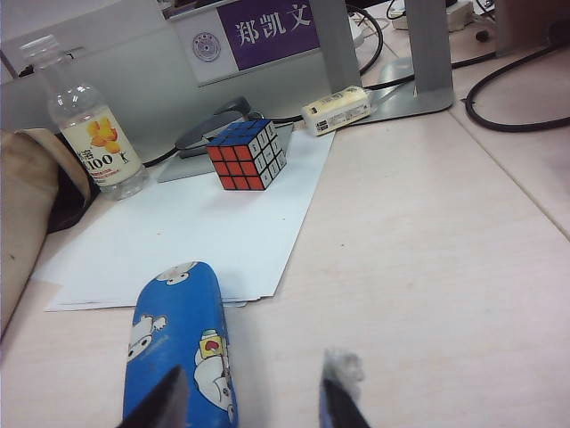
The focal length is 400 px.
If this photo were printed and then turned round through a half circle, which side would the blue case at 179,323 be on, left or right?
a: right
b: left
a

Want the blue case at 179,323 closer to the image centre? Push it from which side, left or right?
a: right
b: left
b

